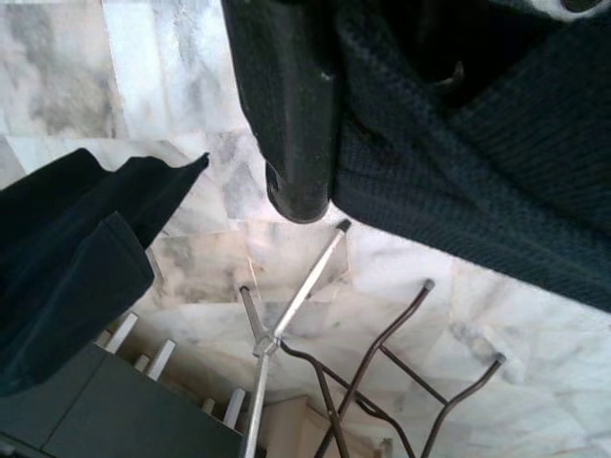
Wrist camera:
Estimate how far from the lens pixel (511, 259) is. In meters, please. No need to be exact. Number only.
0.07
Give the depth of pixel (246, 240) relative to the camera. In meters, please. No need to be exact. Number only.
1.12
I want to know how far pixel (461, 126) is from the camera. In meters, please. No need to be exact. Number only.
0.06
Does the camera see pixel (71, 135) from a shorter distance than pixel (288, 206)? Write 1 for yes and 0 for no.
0
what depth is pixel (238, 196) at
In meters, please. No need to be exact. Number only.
1.02
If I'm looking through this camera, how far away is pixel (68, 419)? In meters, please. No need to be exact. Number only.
1.11
